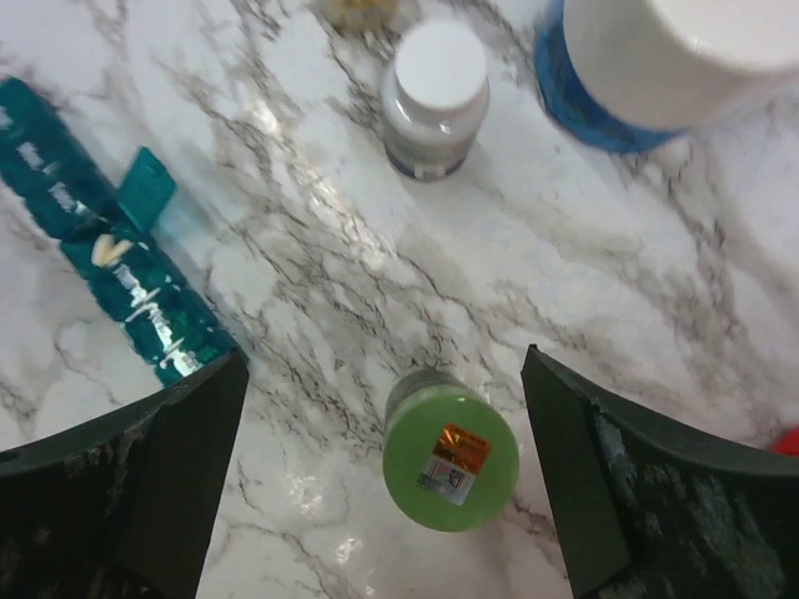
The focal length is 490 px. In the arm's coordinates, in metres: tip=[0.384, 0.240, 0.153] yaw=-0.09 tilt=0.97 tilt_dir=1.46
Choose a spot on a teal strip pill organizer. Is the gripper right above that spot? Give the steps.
Teal strip pill organizer: pixel (101, 224)
Where the gripper would land: (383, 359)
Gap right in the picture: about -0.152 m
Gap up in the picture: about 0.074 m
Picture right, in the arm's axes = (cos(yaw), sin(yaw)) = (cos(-0.09), sin(-0.09)) = (0.996, -0.090)
Picture up, in the arm's axes = (-sin(yaw), cos(yaw)) = (0.090, 0.996)
Move = gap right * picture right + gap up * picture up = -0.152 * (0.996, -0.090) + 0.074 * (0.090, 0.996) = (-0.145, 0.087) m
Goal = tip + move = (0.384, 0.240) + (-0.145, 0.087) = (0.239, 0.327) m
Distance to move = sqrt((-0.145)^2 + 0.087^2) = 0.169 m
Lined up (within 0.02 m)? 0.169 >= 0.02, so no
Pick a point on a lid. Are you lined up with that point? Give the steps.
Lid: pixel (442, 68)
Where the gripper would land: (383, 359)
Gap right in the picture: about 0.024 m
Gap up in the picture: about 0.120 m
Picture right, in the arm's axes = (cos(yaw), sin(yaw)) = (cos(-0.09), sin(-0.09)) = (0.996, -0.090)
Picture up, in the arm's axes = (-sin(yaw), cos(yaw)) = (0.090, 0.996)
Move = gap right * picture right + gap up * picture up = 0.024 * (0.996, -0.090) + 0.120 * (0.090, 0.996) = (0.035, 0.117) m
Goal = tip + move = (0.384, 0.240) + (0.035, 0.117) = (0.419, 0.357) m
Distance to move = sqrt(0.035^2 + 0.117^2) = 0.122 m
Lined up (within 0.02 m)? 0.122 >= 0.02, so no
